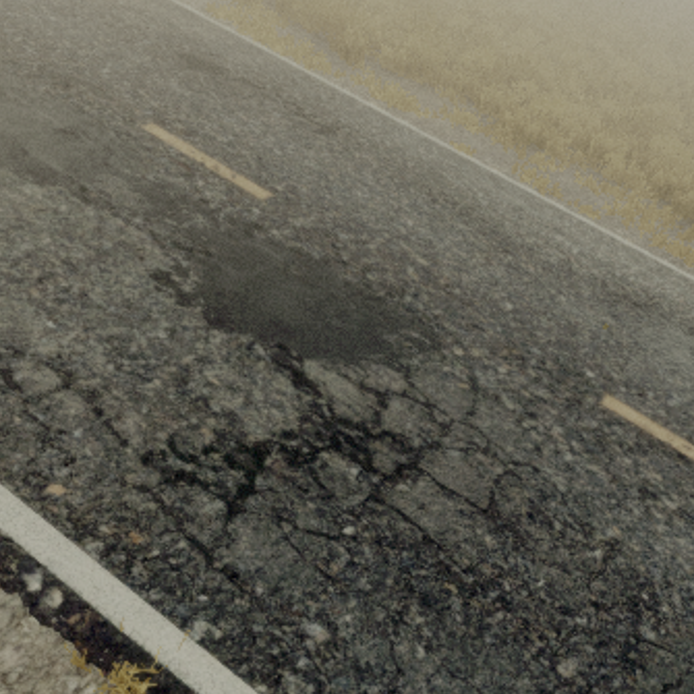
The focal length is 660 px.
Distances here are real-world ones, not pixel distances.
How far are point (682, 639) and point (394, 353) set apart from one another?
2.67m

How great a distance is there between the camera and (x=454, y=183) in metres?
7.98

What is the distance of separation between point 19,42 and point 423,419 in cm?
611

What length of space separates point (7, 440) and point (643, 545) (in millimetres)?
3900

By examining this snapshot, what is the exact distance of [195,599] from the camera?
3.21 m

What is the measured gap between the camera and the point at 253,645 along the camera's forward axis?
3099 millimetres

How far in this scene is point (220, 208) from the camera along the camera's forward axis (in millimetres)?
5959

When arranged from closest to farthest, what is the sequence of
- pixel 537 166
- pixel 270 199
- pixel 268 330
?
1. pixel 268 330
2. pixel 270 199
3. pixel 537 166

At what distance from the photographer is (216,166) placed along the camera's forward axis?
651 centimetres

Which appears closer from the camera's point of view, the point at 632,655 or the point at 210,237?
the point at 632,655

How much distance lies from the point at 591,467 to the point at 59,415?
352cm

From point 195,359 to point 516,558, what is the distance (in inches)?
95.1

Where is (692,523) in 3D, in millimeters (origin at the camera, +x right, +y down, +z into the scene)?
(2415, 1237, 4435)

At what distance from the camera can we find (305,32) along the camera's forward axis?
11699 millimetres

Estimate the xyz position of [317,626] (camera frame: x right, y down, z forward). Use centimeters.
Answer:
(-14, 143, 324)

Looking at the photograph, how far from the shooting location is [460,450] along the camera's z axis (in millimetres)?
4404

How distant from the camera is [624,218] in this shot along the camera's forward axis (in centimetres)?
930

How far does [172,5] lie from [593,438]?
29.0 ft

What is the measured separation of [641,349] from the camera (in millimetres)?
6092

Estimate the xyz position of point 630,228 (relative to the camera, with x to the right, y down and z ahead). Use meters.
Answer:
(3.86, -1.55, 9.07)

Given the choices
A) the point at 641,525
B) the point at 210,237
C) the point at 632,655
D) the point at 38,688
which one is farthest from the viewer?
the point at 210,237

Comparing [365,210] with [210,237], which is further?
[365,210]

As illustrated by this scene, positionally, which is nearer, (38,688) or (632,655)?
(38,688)
